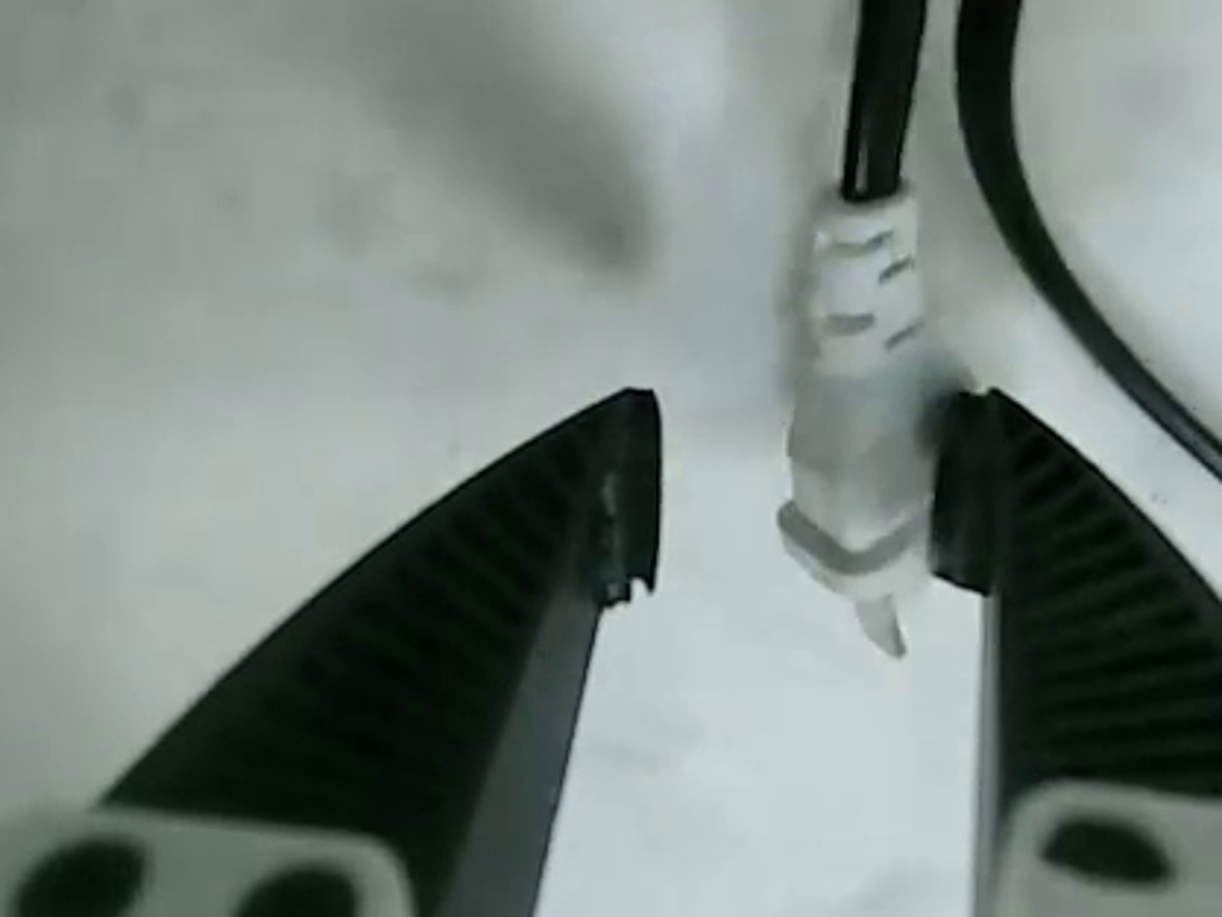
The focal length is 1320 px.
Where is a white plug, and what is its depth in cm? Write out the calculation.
Pixel: (877, 385)
Opposite edges: (796, 411), (936, 427)
Size in pixels = sqrt((936 - 796)^2 + (427 - 411)^2) = 141 px
Real size ≈ 1.4 cm
Distance from the camera = focal length * real size / size in pixels = 1320 * 1.4 / 141 = 13.1 cm
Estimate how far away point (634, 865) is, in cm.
17.4
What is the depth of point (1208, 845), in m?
0.07
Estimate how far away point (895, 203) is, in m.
0.12
